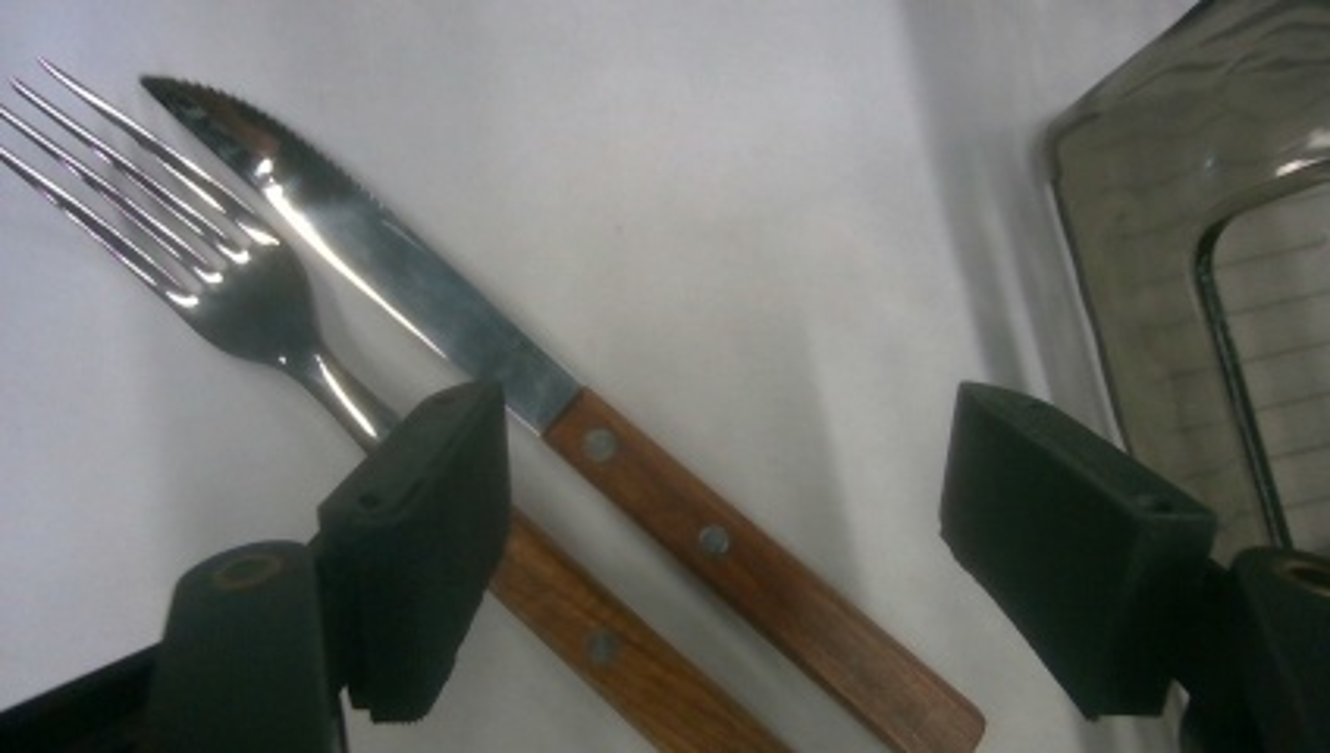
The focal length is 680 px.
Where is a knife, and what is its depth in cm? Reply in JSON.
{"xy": [842, 651], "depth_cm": 12.5}
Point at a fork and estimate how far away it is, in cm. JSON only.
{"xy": [208, 258], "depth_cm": 13.4}
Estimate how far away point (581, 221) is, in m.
0.139
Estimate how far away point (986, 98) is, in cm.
14.5
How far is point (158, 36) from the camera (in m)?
0.138
